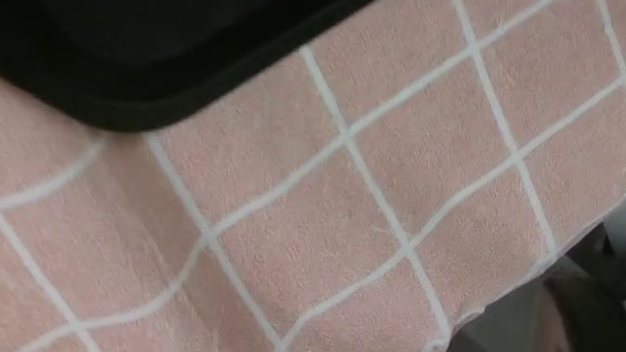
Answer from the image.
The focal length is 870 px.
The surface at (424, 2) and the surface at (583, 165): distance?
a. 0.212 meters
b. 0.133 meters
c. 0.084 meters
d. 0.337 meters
c.
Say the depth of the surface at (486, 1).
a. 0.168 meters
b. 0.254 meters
b.
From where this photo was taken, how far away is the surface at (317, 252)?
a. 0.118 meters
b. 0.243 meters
b.
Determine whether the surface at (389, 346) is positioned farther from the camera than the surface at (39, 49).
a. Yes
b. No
a.
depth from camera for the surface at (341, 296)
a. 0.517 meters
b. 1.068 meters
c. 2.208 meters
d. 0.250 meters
d.
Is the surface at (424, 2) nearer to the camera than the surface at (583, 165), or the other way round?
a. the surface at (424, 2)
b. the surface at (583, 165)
a.
